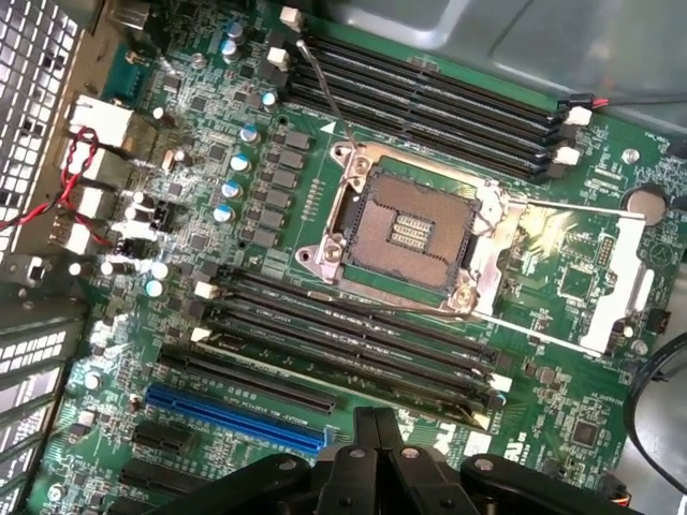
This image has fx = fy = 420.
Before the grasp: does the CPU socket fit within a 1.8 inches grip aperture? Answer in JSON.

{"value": false}

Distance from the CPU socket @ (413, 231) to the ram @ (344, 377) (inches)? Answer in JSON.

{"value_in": 3.2}

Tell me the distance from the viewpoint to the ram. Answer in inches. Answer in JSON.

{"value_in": 8.0}

